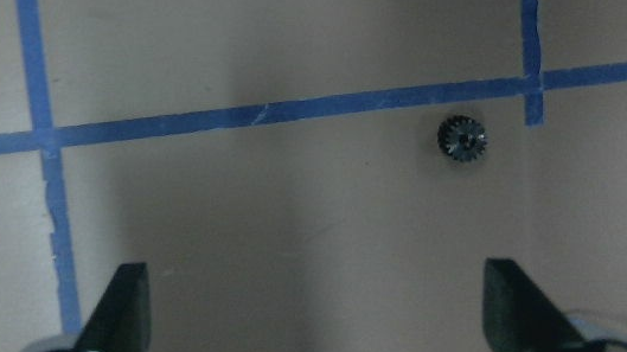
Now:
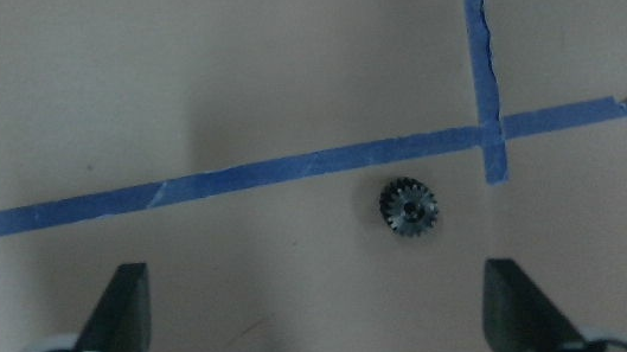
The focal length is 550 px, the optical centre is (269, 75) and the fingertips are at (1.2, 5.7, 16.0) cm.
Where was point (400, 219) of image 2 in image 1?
[455, 147]
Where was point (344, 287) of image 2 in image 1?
[405, 200]
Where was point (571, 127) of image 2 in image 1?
[598, 84]
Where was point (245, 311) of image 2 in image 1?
[322, 215]
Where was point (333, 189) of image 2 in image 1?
[401, 120]
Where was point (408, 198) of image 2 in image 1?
[462, 131]
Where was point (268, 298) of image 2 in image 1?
[341, 205]
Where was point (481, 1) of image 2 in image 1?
out of view
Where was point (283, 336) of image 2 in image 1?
[352, 237]
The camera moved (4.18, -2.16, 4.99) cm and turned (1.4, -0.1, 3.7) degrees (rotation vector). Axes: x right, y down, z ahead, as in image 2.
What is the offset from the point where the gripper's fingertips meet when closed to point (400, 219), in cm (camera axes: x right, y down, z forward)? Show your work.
In image 1: (455, 147)
Lens distortion: small
Corrected for the turn = (455, 147) rotated by (-1.4, 0.1, -3.7) degrees = (461, 149)
Disparity in y = 149 - 219 = -70 px
Pixels from centre = 149 - 75 = 74 px
Depth = (focal length * move down - pixels from centre * move ahead) / disparity = (550 * (-2.16) - 74 * 4.99) / (-70) = (-1188 - 369.26) / (-70) = -1557.26 / (-70) = 22.2 cm
Right of the camera = (x - centre x) * depth / focal length = (400 - 269) * 22.2 / 550 = 5.3 cm
Down from the camera = (y - centre y) * depth / focal length = (219 - 75) * 22.2 / 550 = 5.8 cm
From the fingertips = (right, down, depth) - fingertips = (5.3, 5.8, 22.2) - (1.2, 5.7, 16.0) = (4.1, 0.1, 6.2) cm
Between the fingers? no
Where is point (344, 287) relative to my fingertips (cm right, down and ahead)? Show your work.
In image 1: (405, 200)
Lens distortion: small
Corrected for the turn = (405, 200) rotated by (-1.4, 0.1, -3.7) degrees = (415, 205)
Disparity in y = 205 - 287 = -82 px
Pixels from centre = 205 - 75 = 130 px
Depth = (focal length * move down - pixels from centre * move ahead) / disparity = (550 * (-2.16) - 130 * 4.99) / (-82) = (-1188 - 648.7) / (-82) = -1836.7 / (-82) = 22.4 cm
Right of the camera = (x - centre x) * depth / focal length = (344 - 269) * 22.4 / 550 = 3.1 cm
Down from the camera = (y - centre y) * depth / focal length = (287 - 75) * 22.4 / 550 = 8.6 cm
From the fingertips = (right, down, depth) - fingertips = (3.1, 8.6, 22.4) - (1.2, 5.7, 16.0) = (1.9, 2.9, 6.4) cm
Between the fingers? no
